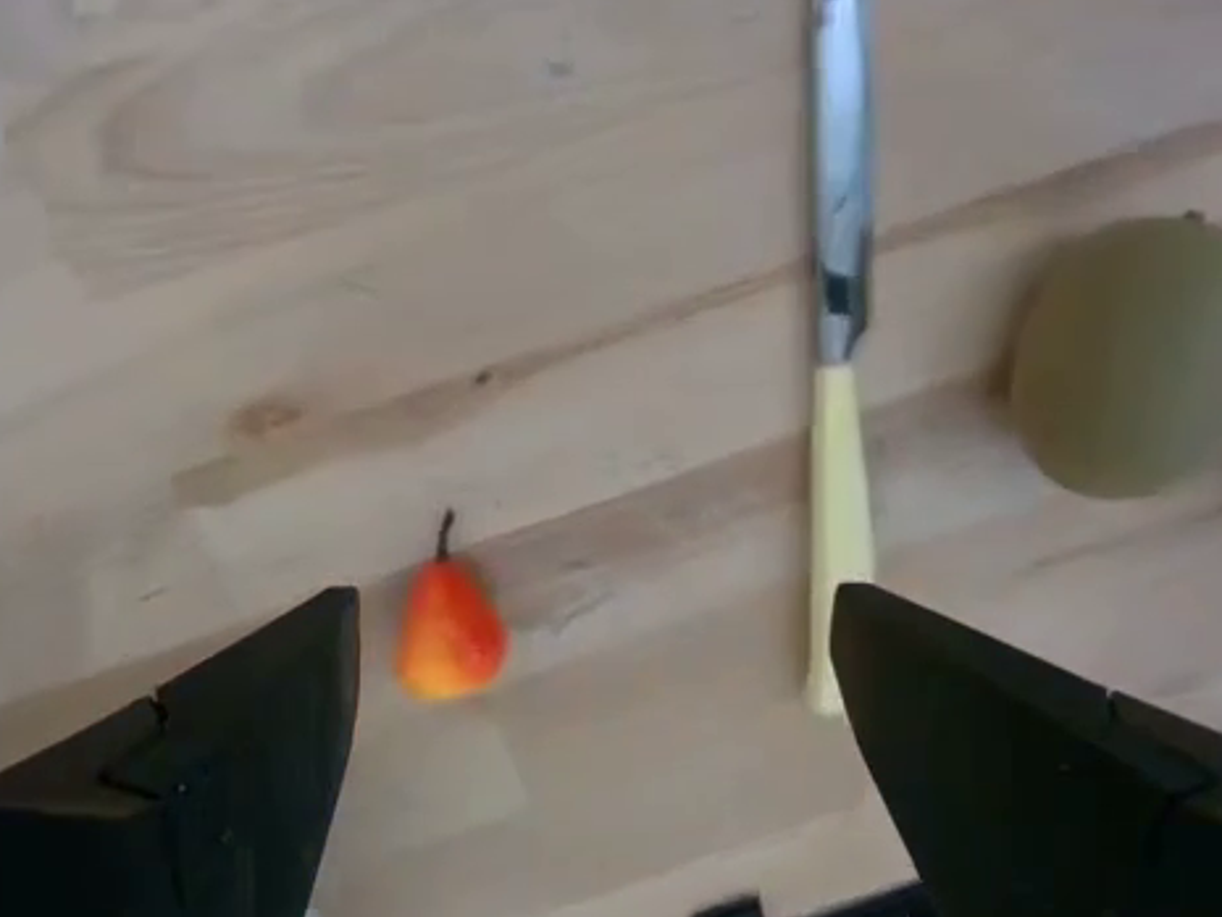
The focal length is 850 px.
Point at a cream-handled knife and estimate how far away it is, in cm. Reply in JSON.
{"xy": [839, 379], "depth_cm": 22.9}
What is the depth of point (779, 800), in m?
0.28
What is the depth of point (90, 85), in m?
0.19
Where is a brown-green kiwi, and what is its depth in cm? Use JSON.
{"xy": [1152, 353], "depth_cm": 20.0}
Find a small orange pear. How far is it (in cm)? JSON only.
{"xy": [450, 637], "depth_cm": 22.7}
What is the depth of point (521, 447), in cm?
23.1
